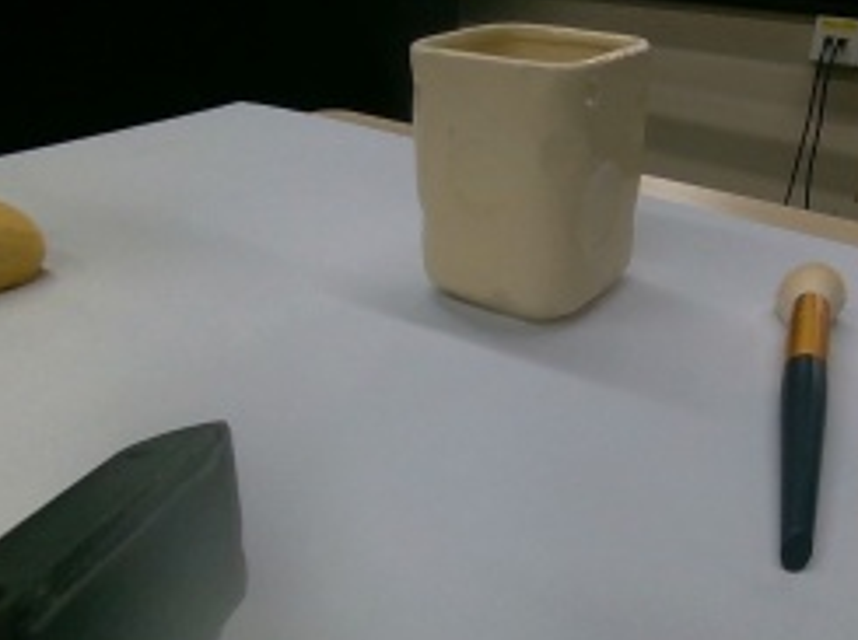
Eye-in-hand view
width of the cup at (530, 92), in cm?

approximately 9.5 cm

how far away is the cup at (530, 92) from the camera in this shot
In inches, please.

approximately 10.9 in

